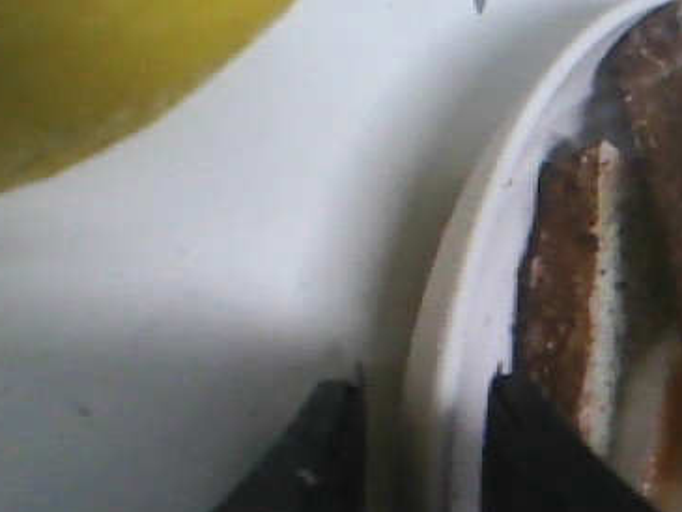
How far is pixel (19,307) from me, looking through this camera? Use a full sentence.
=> Pixel (19,307) appears at a camera distance of 11.6 cm.
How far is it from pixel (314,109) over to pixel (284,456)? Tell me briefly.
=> Straight-line distance, pixel (314,109) to pixel (284,456): 6.9 cm.
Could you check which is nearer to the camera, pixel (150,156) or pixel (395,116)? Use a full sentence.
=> Pixel (150,156) and pixel (395,116) differ in depth, and the closer of them is pixel (150,156).
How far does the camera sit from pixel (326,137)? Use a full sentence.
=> The estimated depth of pixel (326,137) from the camera is 15.0 cm.
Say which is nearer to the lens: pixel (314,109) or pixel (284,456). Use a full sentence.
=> In the depth comparison of pixel (314,109) and pixel (284,456), the closer one is pixel (284,456).
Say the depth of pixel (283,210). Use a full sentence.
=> Pixel (283,210) appears at a camera distance of 14.3 cm.
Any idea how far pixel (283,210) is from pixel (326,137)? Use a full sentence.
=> In the real scene, pixel (283,210) and pixel (326,137) are separated by 1.6 cm, point to point.
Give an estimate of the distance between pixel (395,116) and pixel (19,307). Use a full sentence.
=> The straight-line distance between pixel (395,116) and pixel (19,307) is 7.3 cm.
